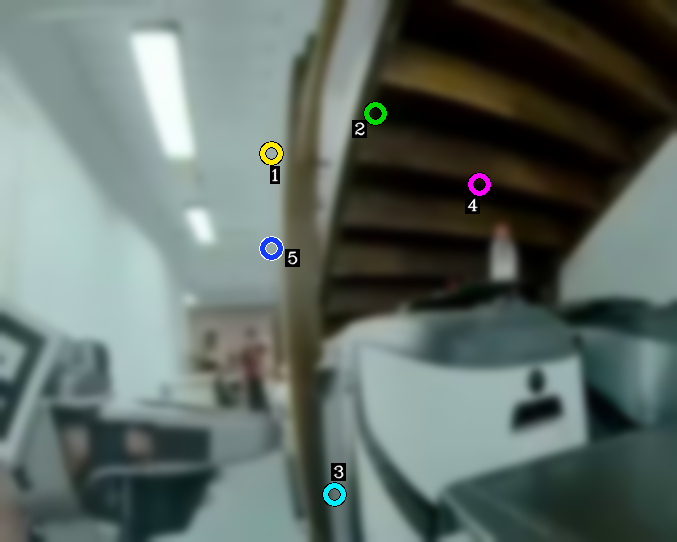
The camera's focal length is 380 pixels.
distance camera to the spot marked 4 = 149 centimetres.
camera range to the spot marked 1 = 345 centimetres.
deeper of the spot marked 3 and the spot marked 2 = The spot marked 2.
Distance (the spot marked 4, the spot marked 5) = 369 centimetres.
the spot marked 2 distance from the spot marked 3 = 121 centimetres.
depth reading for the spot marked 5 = 493 centimetres.
